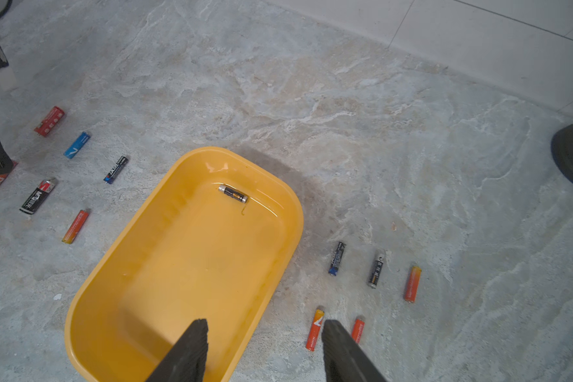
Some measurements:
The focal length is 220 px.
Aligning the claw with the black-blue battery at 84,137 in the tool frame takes 28.6 centimeters to the left and 2.1 centimeters up.
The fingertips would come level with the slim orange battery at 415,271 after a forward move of 15.6 centimeters.
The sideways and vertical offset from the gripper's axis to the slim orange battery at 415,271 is 19.4 centimeters to the right and 11.3 centimeters down.
